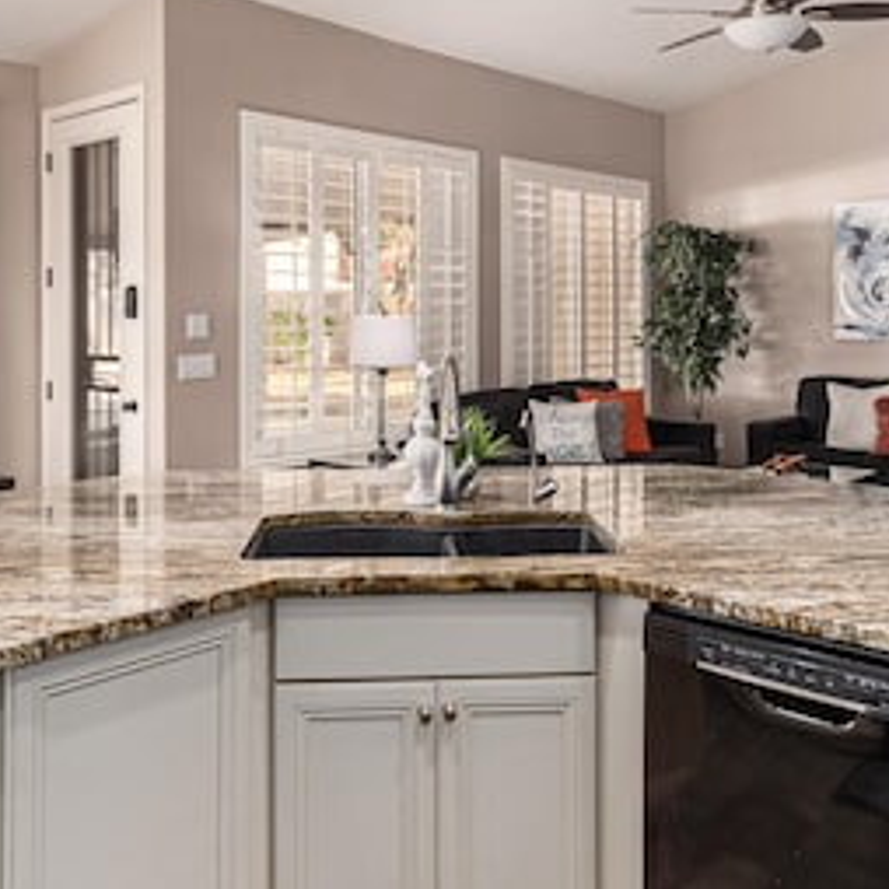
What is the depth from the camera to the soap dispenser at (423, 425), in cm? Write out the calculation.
Edges: (426, 362), (417, 506)
Actual size across the line of sight: about 34.7 cm
Size in pixels = sqrt((426 - 417)^2 + (506 - 362)^2) = 144 px
Focal length: about 1090 px
Distance = focal length * actual size / size in pixels = 1090 * 34.7 / 144 = 262.7 cm
